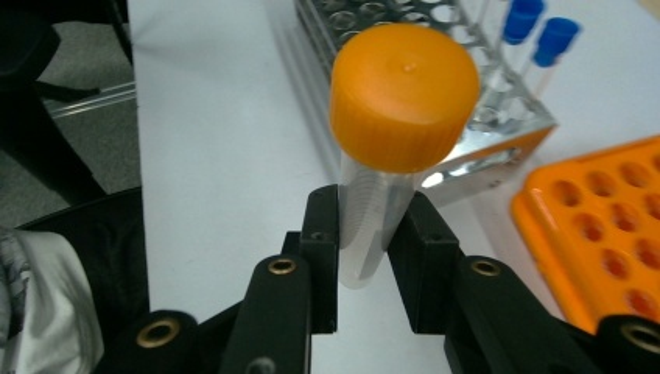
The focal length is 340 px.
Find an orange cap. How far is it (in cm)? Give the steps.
Location: (403, 95)
Opposite edges: (404, 25), (404, 172)
Span in pixels = 172 − 25 = 147 px
True span ≈ 1.9 cm
Distance = focal length × true span / span in pixels = 340 × 1.9 / 147 = 4.4 cm
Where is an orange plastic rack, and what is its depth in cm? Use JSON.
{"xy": [586, 206], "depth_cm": 19.7}
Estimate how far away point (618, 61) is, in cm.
30.7
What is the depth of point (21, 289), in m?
0.313
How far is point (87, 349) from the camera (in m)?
0.310
